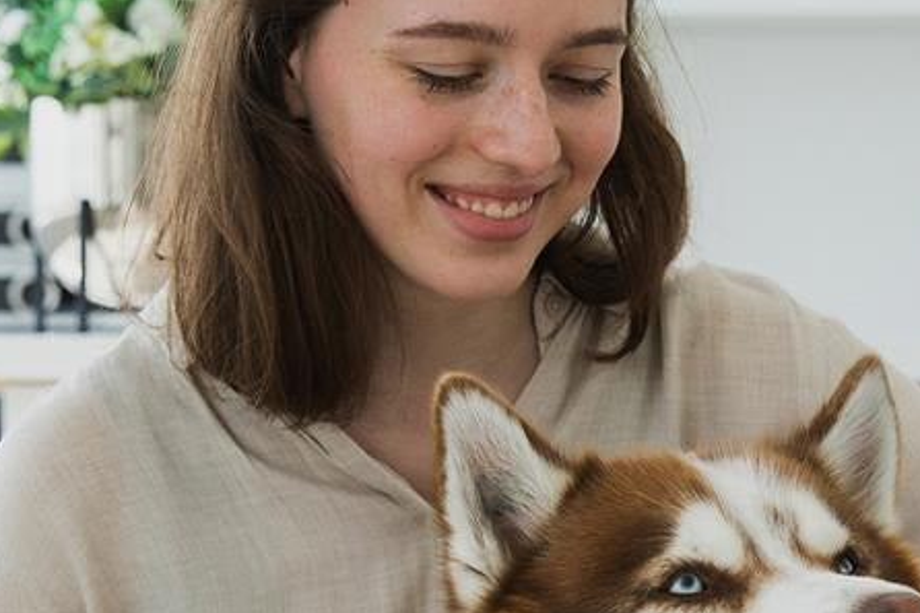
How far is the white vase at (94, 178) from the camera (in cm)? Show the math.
Endpoints: (115, 100), (110, 311)
Real size ≈ 25.3 cm
Apparent size = √((115 - 110)² + (311 - 100)²) = 211 px
Focal length ≈ 2500 px
Distance = focal length · real size / apparent size = 2500 · 25.3 / 211 = 299.8 cm
